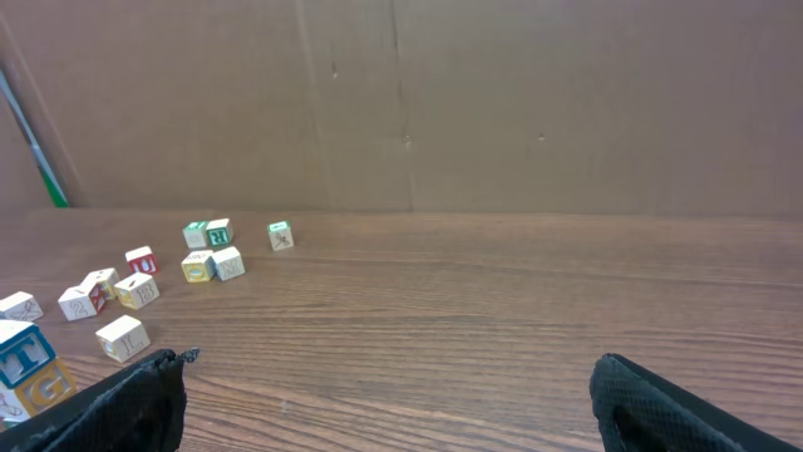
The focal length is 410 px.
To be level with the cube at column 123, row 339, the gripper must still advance 23.4 centimeters.
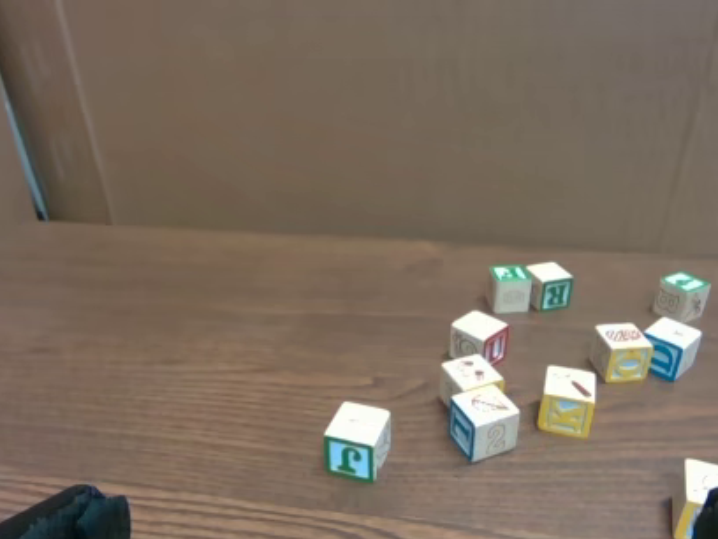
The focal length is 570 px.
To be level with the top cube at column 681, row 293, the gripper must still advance 35.1 centimeters.
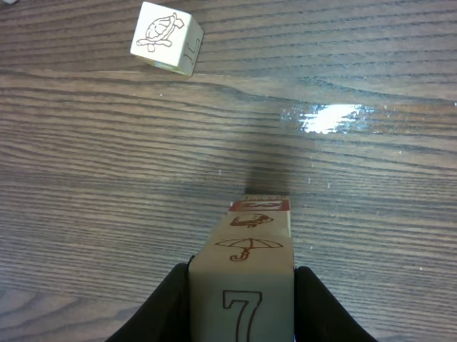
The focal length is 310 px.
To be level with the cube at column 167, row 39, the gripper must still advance 11.8 centimeters.
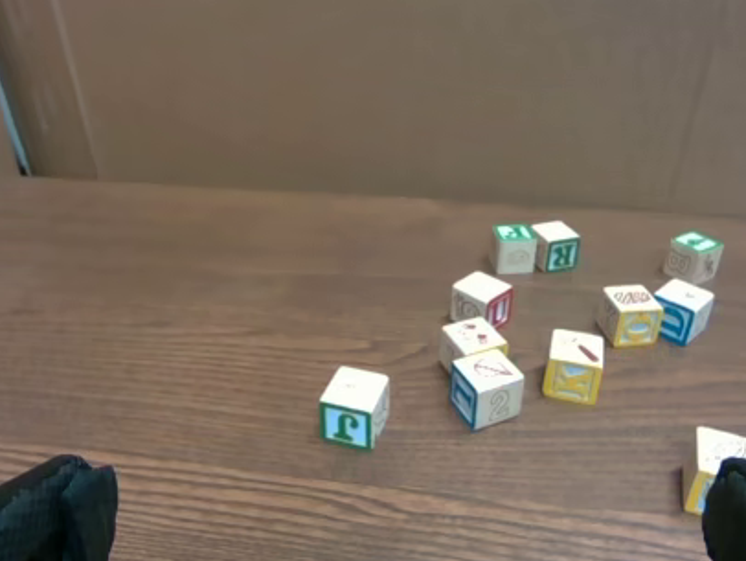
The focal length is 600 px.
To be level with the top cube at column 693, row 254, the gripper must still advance 35.1 centimeters.
